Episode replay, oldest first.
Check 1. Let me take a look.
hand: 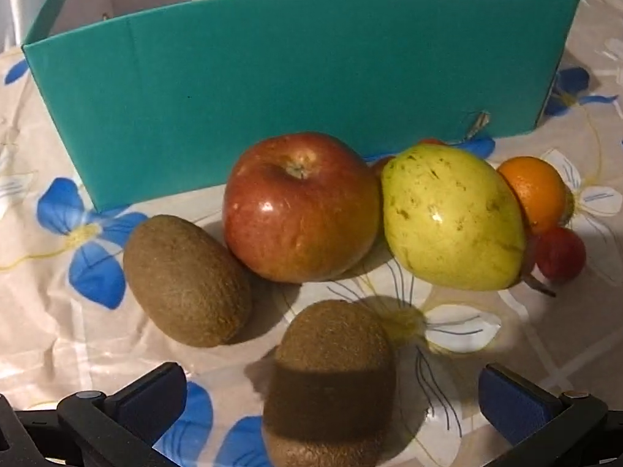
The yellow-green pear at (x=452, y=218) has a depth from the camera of 171 mm.
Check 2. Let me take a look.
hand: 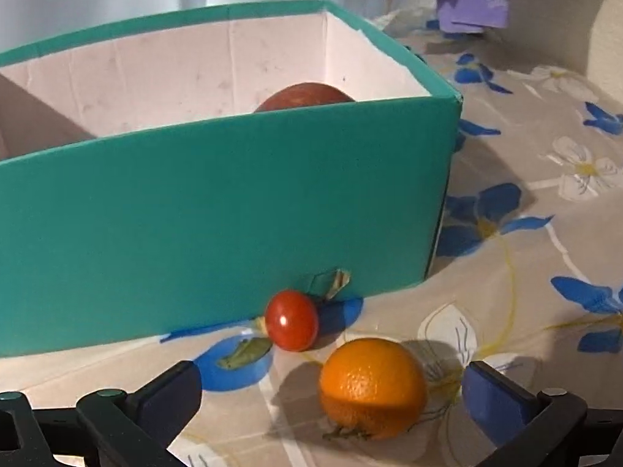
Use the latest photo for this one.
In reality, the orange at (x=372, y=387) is 41 mm wide.
